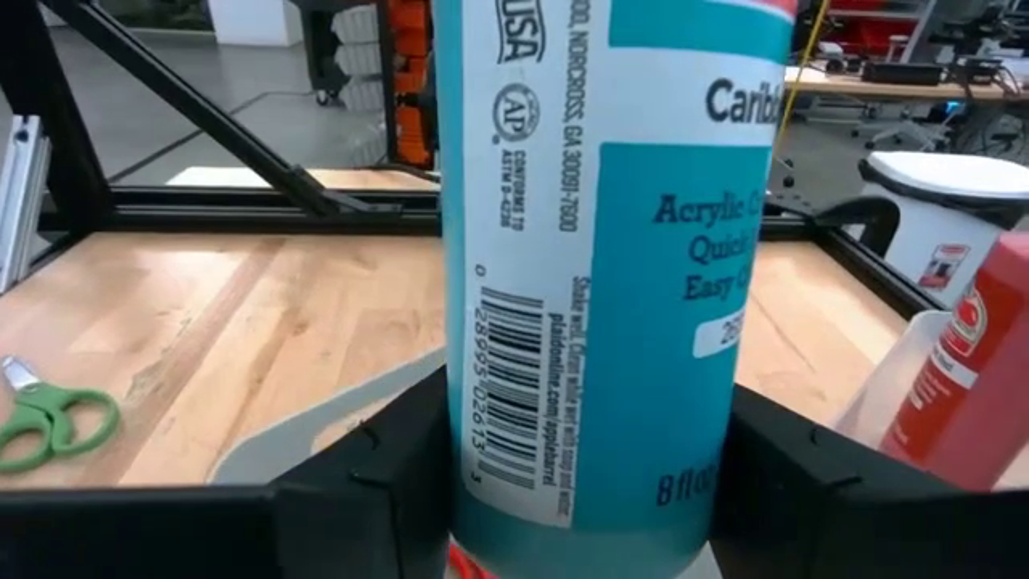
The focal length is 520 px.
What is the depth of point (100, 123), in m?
3.418
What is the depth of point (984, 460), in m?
0.253
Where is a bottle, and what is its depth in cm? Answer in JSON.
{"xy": [613, 95], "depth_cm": 5.6}
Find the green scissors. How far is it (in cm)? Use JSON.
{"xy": [44, 401], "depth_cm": 30.0}
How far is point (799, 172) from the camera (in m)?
3.257
